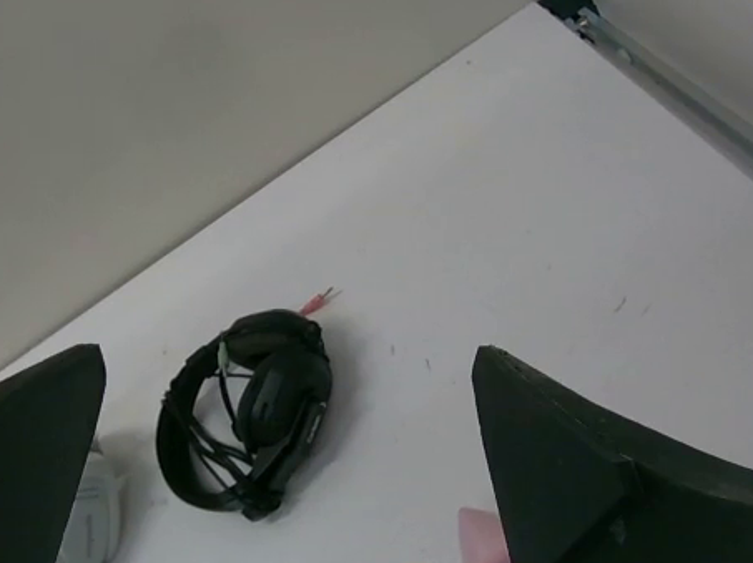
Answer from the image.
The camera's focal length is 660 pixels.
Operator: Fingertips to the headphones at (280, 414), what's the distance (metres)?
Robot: 0.360 metres
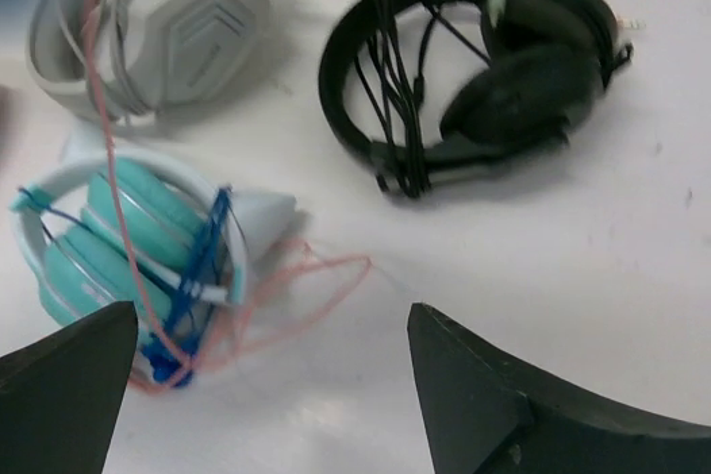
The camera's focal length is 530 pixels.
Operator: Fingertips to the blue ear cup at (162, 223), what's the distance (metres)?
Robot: 0.180 metres
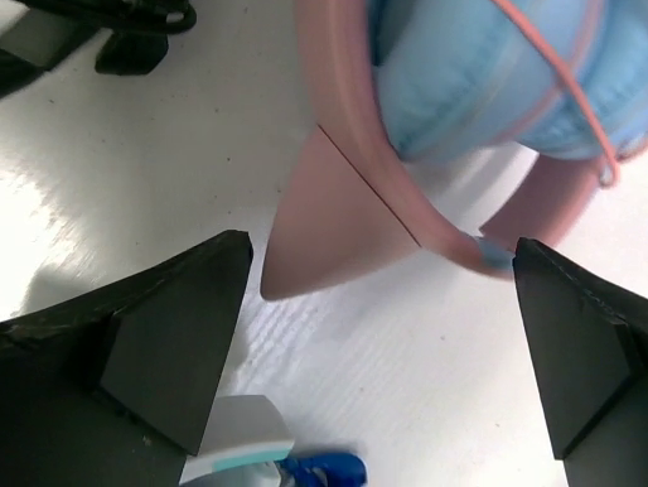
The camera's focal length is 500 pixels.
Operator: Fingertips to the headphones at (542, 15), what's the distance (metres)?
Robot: 0.078 metres
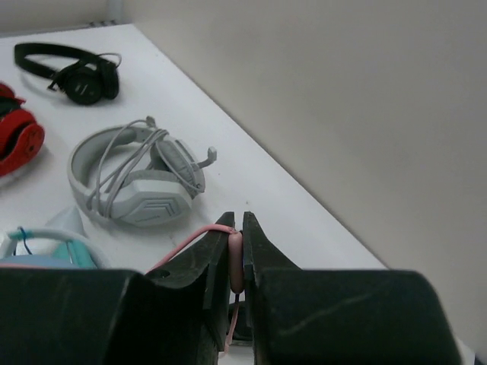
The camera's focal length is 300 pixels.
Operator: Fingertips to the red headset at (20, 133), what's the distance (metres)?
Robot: 0.420 metres
